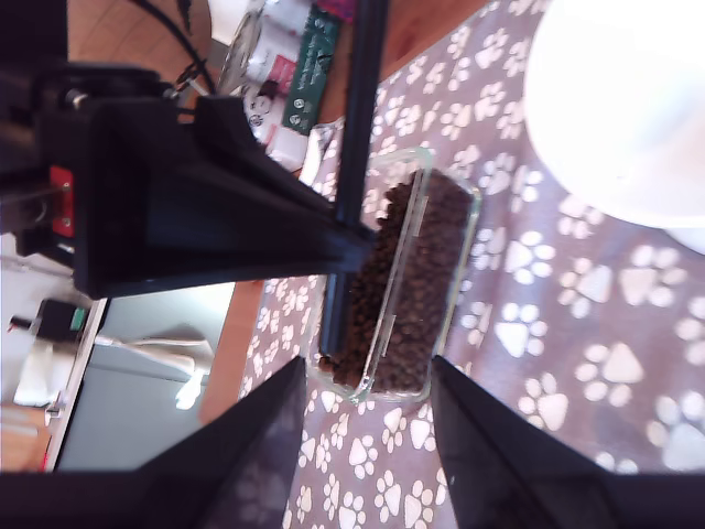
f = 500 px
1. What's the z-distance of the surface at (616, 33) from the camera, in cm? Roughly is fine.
Approx. 21 cm.
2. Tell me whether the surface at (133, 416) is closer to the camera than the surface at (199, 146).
No.
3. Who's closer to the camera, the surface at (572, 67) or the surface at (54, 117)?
The surface at (54, 117).
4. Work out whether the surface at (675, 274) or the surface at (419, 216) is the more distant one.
The surface at (419, 216).
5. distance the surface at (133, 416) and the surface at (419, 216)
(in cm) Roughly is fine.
Approx. 213 cm.
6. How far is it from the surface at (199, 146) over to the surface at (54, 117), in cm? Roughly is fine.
Approx. 6 cm.
